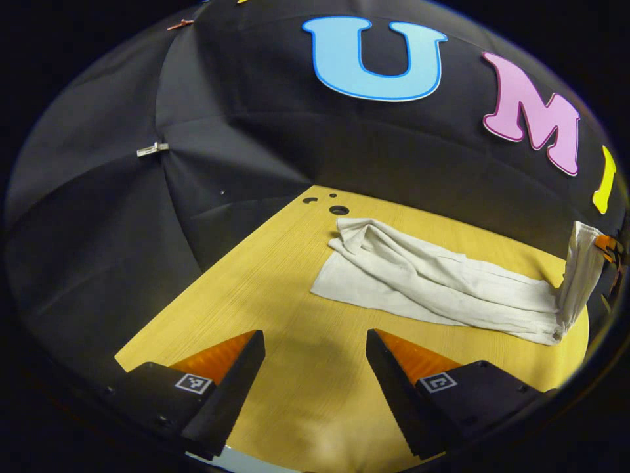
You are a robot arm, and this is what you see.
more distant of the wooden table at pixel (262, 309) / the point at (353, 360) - The wooden table at pixel (262, 309)
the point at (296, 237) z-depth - 46.5 centimeters
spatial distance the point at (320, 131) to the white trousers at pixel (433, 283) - 48.4 centimeters
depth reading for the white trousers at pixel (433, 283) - 33.9 centimeters
